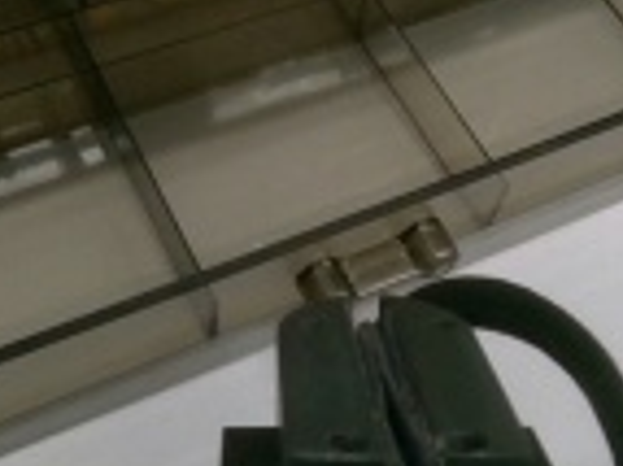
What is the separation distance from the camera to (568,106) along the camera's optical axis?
25.5 cm

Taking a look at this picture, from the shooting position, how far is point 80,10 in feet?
0.720

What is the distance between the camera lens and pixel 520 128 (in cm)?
24.9

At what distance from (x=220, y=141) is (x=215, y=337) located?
5.4 centimetres

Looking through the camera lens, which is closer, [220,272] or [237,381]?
[220,272]

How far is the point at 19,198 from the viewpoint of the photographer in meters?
0.220

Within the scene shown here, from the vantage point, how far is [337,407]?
85mm

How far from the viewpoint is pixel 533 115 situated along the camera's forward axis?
0.827 feet

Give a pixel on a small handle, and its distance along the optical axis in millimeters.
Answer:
(381, 259), 202 millimeters

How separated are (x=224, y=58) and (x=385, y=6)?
4.4 centimetres

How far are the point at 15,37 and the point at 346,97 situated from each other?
0.274ft

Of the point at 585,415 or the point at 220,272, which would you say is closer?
the point at 220,272

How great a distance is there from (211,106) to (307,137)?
26 mm

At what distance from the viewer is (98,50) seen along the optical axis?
9.12 inches

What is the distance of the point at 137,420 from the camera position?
7.64 inches

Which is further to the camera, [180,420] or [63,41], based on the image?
[63,41]

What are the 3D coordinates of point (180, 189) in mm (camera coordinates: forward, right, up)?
(227, -32, 10)

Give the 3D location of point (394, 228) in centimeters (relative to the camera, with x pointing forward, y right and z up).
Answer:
(20.1, 1.7, 0.1)
